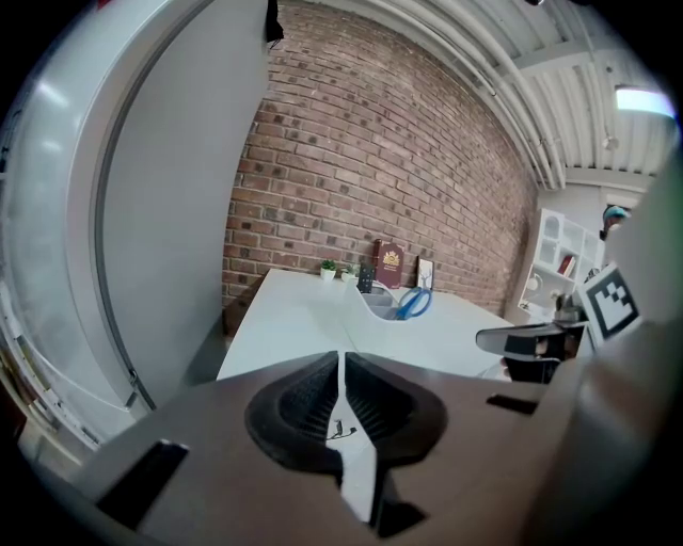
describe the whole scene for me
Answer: It's an indoor space with a brick wall, a white table and a white ceiling with exposed pipes, seen through a wide fisheye lens. The table holds small potted plants, a dark red book-like item, a framed picture and a white holder with blue-handled scissors. A large grey panel stands on the left, white shelves are on the right, and a second gripper-like device with a black-and-white marker is visible at the right edge.
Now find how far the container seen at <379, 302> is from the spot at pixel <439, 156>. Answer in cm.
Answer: About 101.5 cm
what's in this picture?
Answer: A fisheye view over a gripper's black fingers toward a white table against a brick wall, with small potted plants, a dark red book or box and a white holder with blue-handled scissors on it.
